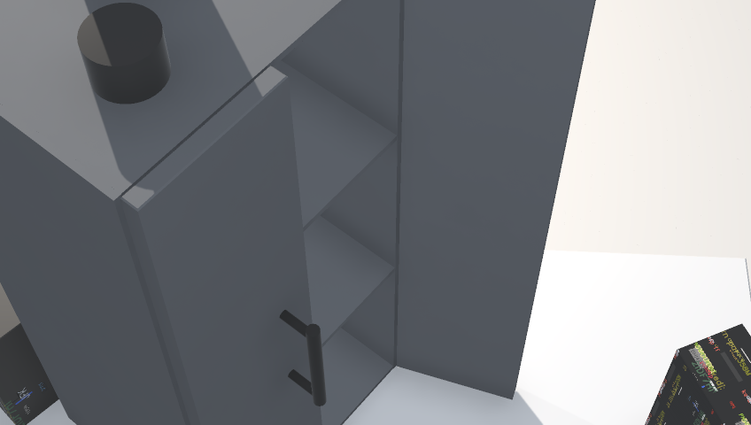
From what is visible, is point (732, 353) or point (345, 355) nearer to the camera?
point (732, 353)

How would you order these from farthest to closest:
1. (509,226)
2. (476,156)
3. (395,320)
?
(395,320)
(509,226)
(476,156)

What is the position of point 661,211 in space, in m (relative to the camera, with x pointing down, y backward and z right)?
(-0.002, -2.148, 0.498)

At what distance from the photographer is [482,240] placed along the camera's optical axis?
1.03m

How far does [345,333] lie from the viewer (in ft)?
4.23

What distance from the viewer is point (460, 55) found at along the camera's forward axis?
2.785ft

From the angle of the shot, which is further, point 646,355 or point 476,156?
point 646,355

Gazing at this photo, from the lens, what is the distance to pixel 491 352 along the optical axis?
3.877 ft

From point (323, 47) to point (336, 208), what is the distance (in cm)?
21.3

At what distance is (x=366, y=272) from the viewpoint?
3.619ft

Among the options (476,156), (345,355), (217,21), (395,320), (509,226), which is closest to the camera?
(217,21)

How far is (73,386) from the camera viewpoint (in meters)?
1.11

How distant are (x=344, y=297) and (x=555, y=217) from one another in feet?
3.63

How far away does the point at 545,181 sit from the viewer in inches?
36.83

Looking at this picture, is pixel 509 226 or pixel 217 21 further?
pixel 509 226

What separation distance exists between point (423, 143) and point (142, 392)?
28.8 cm

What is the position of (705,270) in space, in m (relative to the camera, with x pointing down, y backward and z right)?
(0.063, -1.336, 0.357)

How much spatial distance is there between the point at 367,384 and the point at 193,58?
1.958 feet

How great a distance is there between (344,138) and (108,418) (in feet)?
1.19

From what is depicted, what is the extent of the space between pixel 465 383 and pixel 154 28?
2.152ft

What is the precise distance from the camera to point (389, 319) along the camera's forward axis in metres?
1.19

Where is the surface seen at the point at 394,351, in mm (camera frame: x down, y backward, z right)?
(140, -1243, 19)

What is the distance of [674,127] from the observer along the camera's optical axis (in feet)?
7.38
